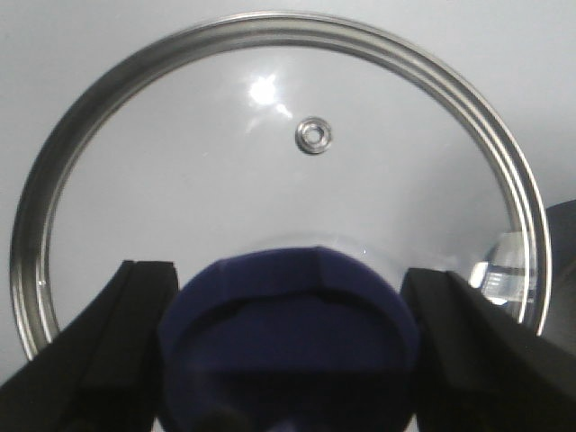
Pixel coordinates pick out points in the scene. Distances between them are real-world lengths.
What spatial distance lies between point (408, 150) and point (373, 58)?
9.5cm

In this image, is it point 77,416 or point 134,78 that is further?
point 134,78

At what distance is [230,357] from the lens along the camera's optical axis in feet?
0.289

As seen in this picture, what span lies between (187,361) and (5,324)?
28.8 cm

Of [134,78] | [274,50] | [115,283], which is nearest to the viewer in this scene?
[115,283]

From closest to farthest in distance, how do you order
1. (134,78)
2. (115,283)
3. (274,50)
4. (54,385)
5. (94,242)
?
(54,385), (115,283), (134,78), (274,50), (94,242)

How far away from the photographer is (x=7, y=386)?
7.0 centimetres

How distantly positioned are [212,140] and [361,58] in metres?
0.118

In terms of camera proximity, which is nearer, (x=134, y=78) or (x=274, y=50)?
(x=134, y=78)

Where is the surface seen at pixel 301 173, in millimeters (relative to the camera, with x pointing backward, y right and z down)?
(-285, 8, -15)

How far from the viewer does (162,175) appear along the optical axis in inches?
11.30

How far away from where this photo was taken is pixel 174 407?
0.087 m

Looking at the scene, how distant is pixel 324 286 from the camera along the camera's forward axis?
0.288 ft

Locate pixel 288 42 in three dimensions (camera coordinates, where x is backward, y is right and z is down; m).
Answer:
(-0.199, 0.000, -0.069)

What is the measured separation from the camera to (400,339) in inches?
3.48

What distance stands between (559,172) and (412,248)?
10.0 centimetres

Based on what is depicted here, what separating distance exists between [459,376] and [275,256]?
0.129 feet

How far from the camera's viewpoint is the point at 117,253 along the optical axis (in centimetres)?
29.1

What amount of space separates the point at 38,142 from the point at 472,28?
0.286 m

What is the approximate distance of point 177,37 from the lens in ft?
0.602

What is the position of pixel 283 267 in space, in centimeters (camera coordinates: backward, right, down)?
(-8.8, -0.1, 1.4)

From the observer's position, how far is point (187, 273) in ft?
0.954

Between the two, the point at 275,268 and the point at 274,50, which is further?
the point at 274,50
